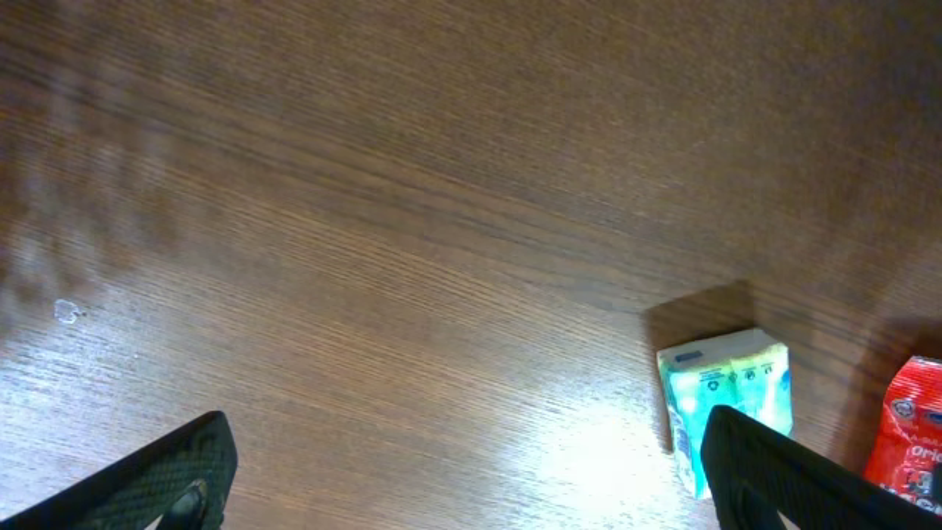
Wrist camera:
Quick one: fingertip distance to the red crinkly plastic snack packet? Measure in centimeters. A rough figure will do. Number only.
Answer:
27
